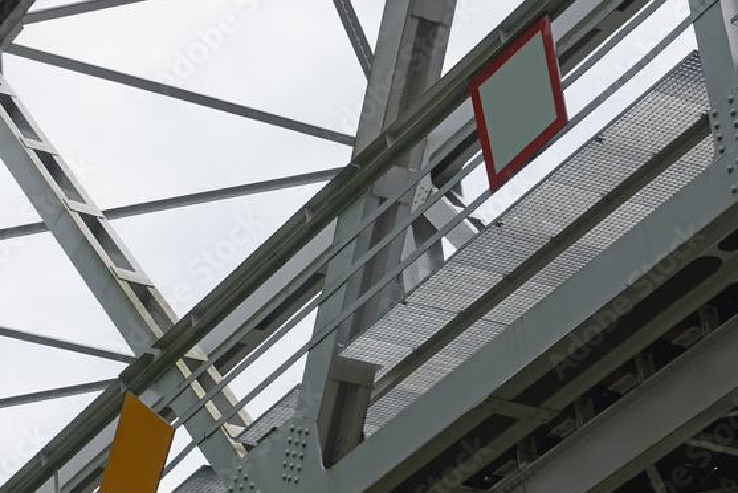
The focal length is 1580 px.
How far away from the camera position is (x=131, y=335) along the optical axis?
978 centimetres

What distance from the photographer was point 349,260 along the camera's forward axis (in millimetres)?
8042

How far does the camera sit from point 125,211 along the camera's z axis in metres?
14.8

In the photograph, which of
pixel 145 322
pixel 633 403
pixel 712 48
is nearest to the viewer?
pixel 712 48

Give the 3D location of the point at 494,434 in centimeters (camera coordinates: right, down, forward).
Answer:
(59, 88, 745)

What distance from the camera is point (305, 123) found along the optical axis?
46.8ft

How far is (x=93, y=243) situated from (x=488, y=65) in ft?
13.7

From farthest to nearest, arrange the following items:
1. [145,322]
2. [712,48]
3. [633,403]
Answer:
[145,322] → [633,403] → [712,48]

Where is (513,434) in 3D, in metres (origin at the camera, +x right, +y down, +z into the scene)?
(0.67, 0.88, 7.41)

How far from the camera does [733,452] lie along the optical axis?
829 centimetres

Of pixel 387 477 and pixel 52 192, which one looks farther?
pixel 52 192

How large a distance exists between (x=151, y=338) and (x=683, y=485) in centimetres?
329

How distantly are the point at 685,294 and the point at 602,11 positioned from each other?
1.26m

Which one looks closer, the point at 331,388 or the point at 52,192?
the point at 331,388

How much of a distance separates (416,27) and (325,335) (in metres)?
1.73

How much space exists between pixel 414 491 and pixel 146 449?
150cm

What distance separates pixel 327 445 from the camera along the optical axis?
7753 millimetres

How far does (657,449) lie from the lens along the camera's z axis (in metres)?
7.76

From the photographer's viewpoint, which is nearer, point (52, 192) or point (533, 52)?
point (533, 52)

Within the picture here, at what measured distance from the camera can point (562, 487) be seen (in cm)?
815

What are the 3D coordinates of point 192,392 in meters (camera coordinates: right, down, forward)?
(-1.00, 0.83, 8.97)

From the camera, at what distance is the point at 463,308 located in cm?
759

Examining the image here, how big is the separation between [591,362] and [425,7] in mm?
2222
